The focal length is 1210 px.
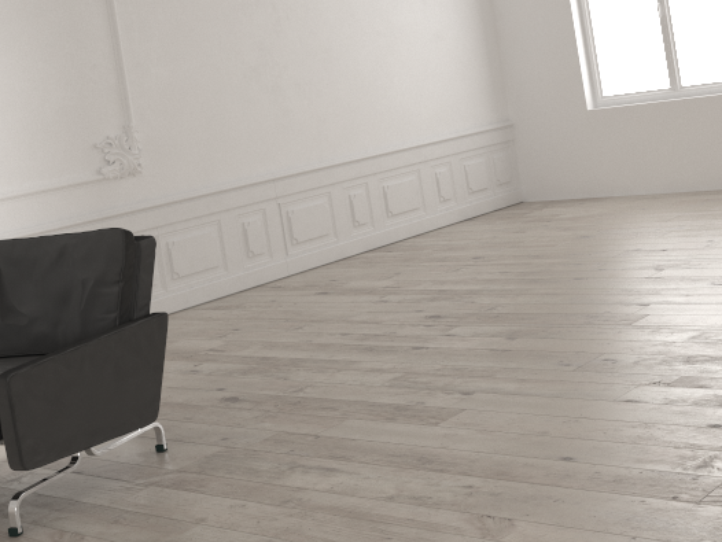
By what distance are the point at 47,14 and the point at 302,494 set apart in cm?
470

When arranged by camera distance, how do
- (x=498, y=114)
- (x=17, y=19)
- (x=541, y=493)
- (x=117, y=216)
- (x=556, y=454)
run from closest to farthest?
(x=541, y=493) → (x=556, y=454) → (x=17, y=19) → (x=117, y=216) → (x=498, y=114)

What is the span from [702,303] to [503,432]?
2.04 m

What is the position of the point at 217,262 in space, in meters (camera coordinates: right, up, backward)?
(-1.05, 0.07, -9.06)

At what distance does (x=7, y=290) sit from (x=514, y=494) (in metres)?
2.43

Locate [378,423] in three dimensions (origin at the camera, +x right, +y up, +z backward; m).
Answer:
(0.07, -0.62, -5.19)

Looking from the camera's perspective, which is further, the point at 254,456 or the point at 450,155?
the point at 450,155

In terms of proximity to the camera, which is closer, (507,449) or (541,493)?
(541,493)

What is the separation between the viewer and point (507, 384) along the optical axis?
5.44 meters

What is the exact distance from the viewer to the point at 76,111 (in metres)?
8.16

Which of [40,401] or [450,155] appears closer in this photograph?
[40,401]

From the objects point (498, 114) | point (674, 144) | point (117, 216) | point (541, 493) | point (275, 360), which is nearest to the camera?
point (541, 493)

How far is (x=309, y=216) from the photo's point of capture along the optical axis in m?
9.75

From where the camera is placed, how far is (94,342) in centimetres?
478

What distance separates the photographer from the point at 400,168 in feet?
34.7

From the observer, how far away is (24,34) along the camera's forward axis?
7858 millimetres

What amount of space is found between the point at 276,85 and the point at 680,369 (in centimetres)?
511

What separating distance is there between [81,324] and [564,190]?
23.9 ft

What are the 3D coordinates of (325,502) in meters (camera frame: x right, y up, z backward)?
(-0.12, -0.78, -4.34)

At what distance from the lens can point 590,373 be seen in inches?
212

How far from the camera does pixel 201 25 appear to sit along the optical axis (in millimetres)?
8956

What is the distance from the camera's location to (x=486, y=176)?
1150cm

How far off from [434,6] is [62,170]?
170 inches
